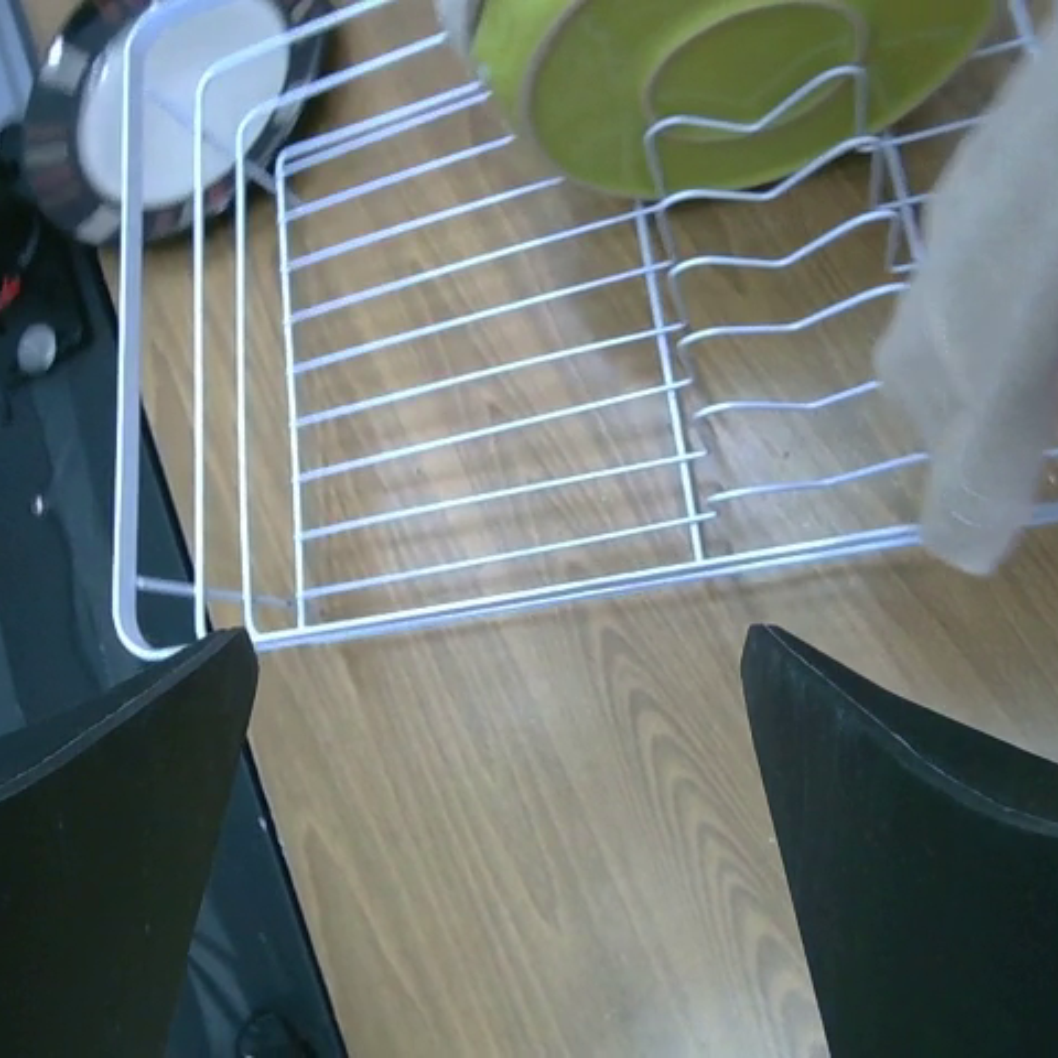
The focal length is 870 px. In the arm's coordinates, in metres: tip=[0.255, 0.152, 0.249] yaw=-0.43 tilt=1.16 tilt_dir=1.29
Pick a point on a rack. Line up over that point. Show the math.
Rack: pixel (490, 386)
Spot straight below the gripper: (686, 717)
Gap right in the image: about -0.087 m
Gap up in the image: about 0.160 m
Image right, in the arm's axes = (cos(yaw), sin(yaw)) = (cos(-0.43), sin(-0.43)) = (0.909, -0.417)
Image up, in the arm's axes = (-sin(yaw), cos(yaw)) = (0.417, 0.909)
Move = gap right * image right + gap up * image up = -0.087 * (0.909, -0.417) + 0.160 * (0.417, 0.909) = (-0.012, 0.182) m
Target = tip + move = (0.255, 0.152) + (-0.012, 0.182) = (0.243, 0.334) m
Length of the move = sqrt((-0.012)^2 + 0.182^2) = 0.182 m
Lined up to begin with (within 0.02 m)? 0.182 >= 0.02, so no
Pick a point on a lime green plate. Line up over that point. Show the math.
Lime green plate: pixel (583, 76)
Spot straight below the gripper: (686, 717)
Gap right in the image: about -0.006 m
Gap up in the image: about 0.209 m
Image right, in the arm's axes = (cos(yaw), sin(yaw)) = (cos(-0.43), sin(-0.43)) = (0.909, -0.417)
Image up, in the arm's axes = (-sin(yaw), cos(yaw)) = (0.417, 0.909)
Move = gap right * image right + gap up * image up = -0.006 * (0.909, -0.417) + 0.209 * (0.417, 0.909) = (0.082, 0.192) m
Target = tip + move = (0.255, 0.152) + (0.082, 0.192) = (0.337, 0.344) m
Length of the move = sqrt(0.082^2 + 0.192^2) = 0.209 m
Lined up to begin with (within 0.02 m)? 0.209 >= 0.02, so no
